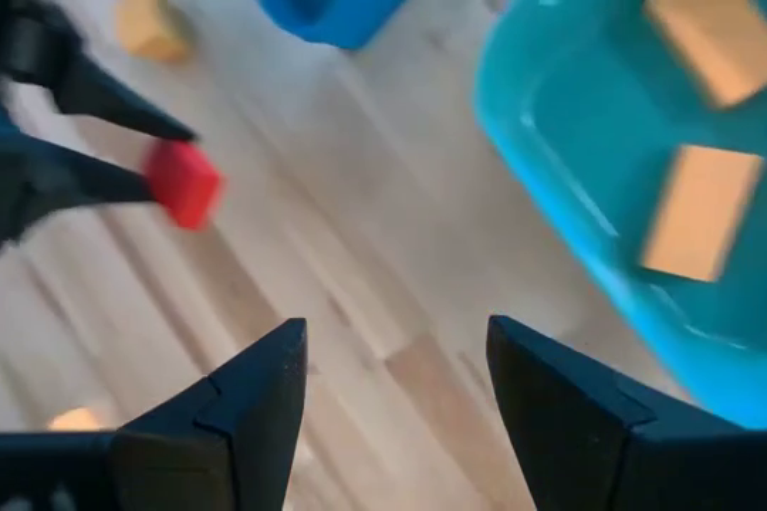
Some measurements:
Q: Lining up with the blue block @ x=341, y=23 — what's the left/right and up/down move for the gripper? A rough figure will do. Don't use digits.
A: Left by twenty millimetres and up by eighty-six millimetres
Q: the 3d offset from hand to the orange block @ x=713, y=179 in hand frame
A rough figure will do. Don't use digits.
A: Right by one hundred fifty-five millimetres, up by fifteen millimetres and forward by one hundred sixteen millimetres
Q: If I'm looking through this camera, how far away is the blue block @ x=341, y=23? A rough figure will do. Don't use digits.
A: Two hundred thirty-five millimetres
